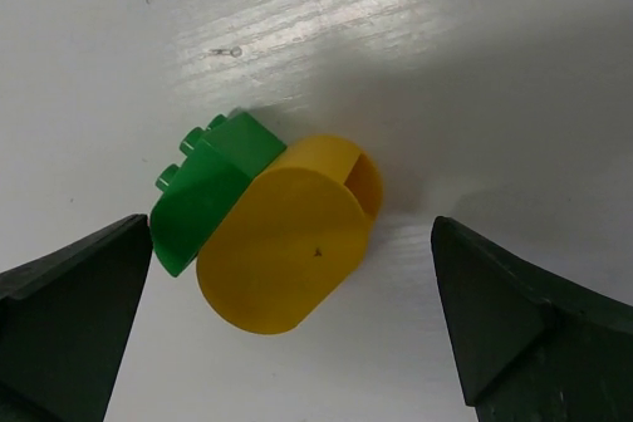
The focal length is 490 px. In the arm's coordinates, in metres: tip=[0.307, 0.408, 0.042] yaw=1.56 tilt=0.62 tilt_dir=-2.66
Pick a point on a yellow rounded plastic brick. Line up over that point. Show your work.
Yellow rounded plastic brick: at (293, 236)
Spot straight below the gripper: (289, 230)
Offset right in the image: about 0.005 m
Offset up in the image: about 0.002 m
Image right, in the arm's axes = (cos(yaw), sin(yaw)) = (cos(1.56), sin(1.56)) = (0.011, 1.000)
Image up, in the arm's axes = (-sin(yaw), cos(yaw)) = (-1.000, 0.011)
Move = offset right * image right + offset up * image up = 0.005 * (0.011, 1.000) + 0.002 * (-1.000, 0.011) = (-0.002, 0.005) m
Goal = tip + move = (0.307, 0.408) + (-0.002, 0.005) = (0.305, 0.413) m
Length of the move = sqrt((-0.002)^2 + 0.005^2) = 0.005 m
Lined up to begin with (within 0.02 m)? 0.005 < 0.02, so yes
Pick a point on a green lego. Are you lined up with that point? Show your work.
Green lego: at (226, 152)
Spot straight below the gripper: (289, 230)
Offset right in the image: about -0.015 m
Offset up in the image: about 0.025 m
Image right, in the arm's axes = (cos(yaw), sin(yaw)) = (cos(1.56), sin(1.56)) = (0.011, 1.000)
Image up, in the arm's axes = (-sin(yaw), cos(yaw)) = (-1.000, 0.011)
Move = offset right * image right + offset up * image up = -0.015 * (0.011, 1.000) + 0.025 * (-1.000, 0.011) = (-0.025, -0.015) m
Goal = tip + move = (0.307, 0.408) + (-0.025, -0.015) = (0.282, 0.393) m
Length of the move = sqrt((-0.025)^2 + (-0.015)^2) = 0.029 m
Lined up (within 0.02 m)? 0.029 >= 0.02, so no
